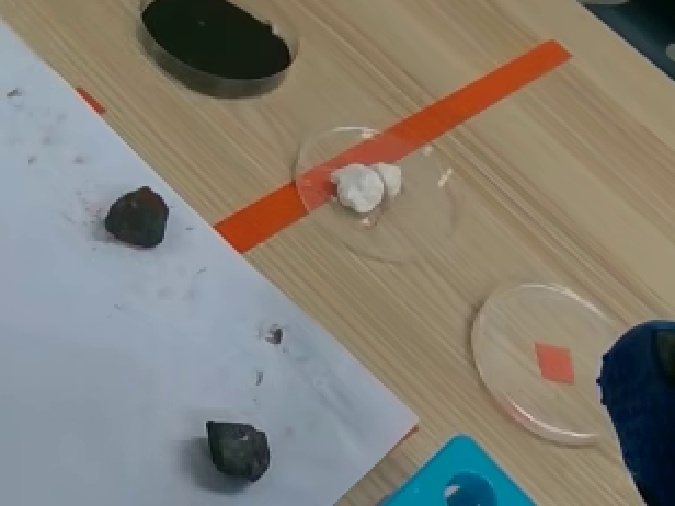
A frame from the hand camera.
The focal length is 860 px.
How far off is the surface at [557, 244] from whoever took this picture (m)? 0.487
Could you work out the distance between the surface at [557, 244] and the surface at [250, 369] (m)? 0.208
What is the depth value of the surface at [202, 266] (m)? 0.394
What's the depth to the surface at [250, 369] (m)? 0.368
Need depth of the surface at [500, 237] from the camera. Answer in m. 0.474
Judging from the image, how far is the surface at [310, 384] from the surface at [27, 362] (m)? 0.117
